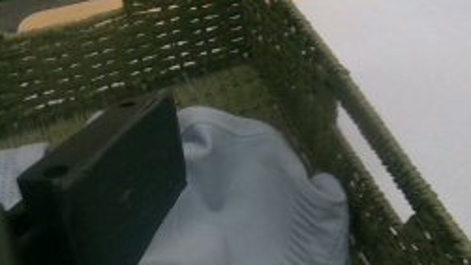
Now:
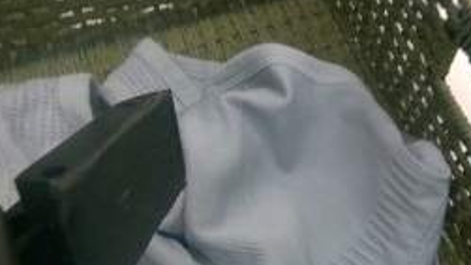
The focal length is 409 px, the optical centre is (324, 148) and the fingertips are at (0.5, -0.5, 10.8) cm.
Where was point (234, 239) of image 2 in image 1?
[158, 262]
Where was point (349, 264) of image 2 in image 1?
out of view
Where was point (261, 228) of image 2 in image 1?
[183, 253]
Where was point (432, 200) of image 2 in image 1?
[333, 221]
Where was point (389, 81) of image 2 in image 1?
[305, 130]
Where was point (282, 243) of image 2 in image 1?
[199, 263]
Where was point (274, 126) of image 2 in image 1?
[199, 172]
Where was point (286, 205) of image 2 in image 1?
[211, 237]
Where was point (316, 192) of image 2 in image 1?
[241, 226]
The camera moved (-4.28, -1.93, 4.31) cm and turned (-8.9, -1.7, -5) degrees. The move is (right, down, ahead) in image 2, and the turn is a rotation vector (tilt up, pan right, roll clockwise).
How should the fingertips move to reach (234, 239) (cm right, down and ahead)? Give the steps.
In image 1: (158, 262)
Lens distortion: small
With the camera's turn undone = (158, 262) rotated by (8.9, 1.7, 5) degrees = (170, 181)
Shift in x = 170 - 234 = -64 px
Pixels from centre = 170 - 324 = -154 px
Depth = (focal length * move right - pixels from centre * move ahead) / shift = (409 * (-4.28) - (-154) * 4.31) / (-64) = (-1750.52 - (-663.74)) / (-64) = -1086.78 / (-64) = 17.0 cm
Right of the camera = (x - centre x) * depth / focal length = (234 - 324) * 17.0 / 409 = -3.7 cm
Down from the camera = (y - centre y) * depth / focal length = (239 - 148) * 17.0 / 409 = 3.8 cm
Offset = (right, down, depth) - fingertips = (-3.7, 3.8, 17.0) - (0.5, -0.5, 10.8) = (-4.2, 4.3, 6.2) cm
Is that point where the fingertips would close? no
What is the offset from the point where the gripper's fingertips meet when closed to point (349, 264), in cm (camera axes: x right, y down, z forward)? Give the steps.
In image 1: out of view, so can't triangulate
Depth by eye ≈ 21.4 cm
Right of the camera = (x - centre x) * depth / focal length = (349 - 324) * 21.4 / 409 = 1.3 cm
Down from the camera = (y - centre y) * depth / focal length = (264 - 148) * 21.4 / 409 = 6.1 cm
Offset = (right, down, depth) - fingertips = (1.3, 6.1, 21.4) - (0.5, -0.5, 10.8) = (0.8, 6.6, 10.6) cm
Is that point where the fingertips would close? no
